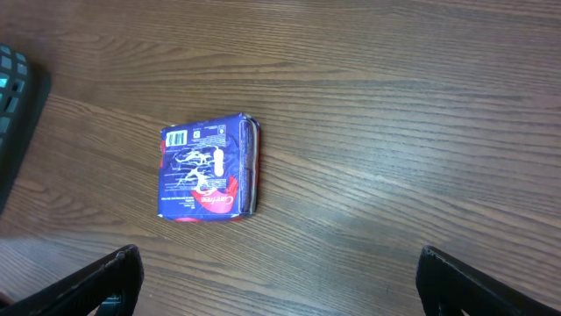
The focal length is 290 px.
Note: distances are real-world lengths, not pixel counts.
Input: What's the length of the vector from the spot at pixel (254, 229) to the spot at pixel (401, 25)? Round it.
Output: About 12 inches
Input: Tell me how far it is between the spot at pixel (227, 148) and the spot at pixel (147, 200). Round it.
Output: About 7 inches
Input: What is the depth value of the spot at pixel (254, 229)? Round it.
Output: About 15 inches
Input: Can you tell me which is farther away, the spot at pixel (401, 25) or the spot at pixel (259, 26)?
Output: The spot at pixel (259, 26)
